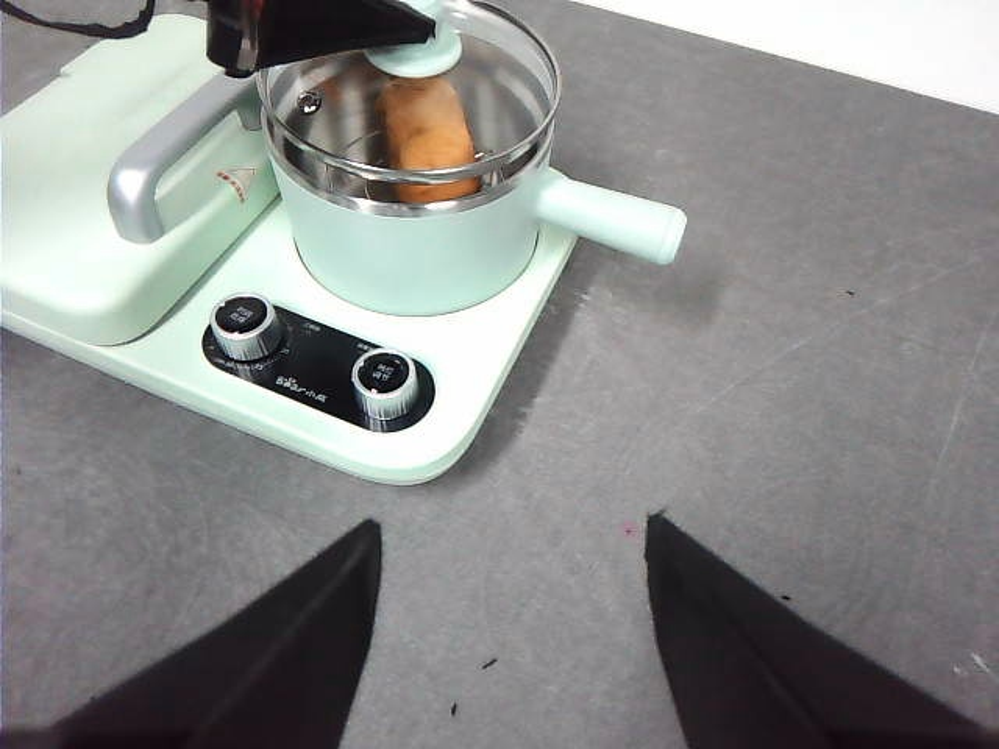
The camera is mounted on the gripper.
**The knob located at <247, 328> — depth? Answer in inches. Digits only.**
14.6

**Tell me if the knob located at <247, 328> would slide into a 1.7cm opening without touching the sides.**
no

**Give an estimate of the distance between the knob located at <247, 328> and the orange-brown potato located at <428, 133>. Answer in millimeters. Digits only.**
140

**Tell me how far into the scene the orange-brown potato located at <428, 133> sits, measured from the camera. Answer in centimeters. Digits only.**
37.3

